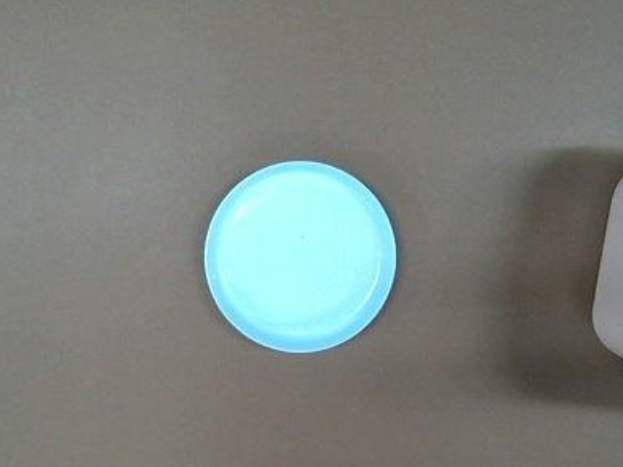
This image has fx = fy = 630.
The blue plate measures 7.3in across.
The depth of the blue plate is 24.2in.
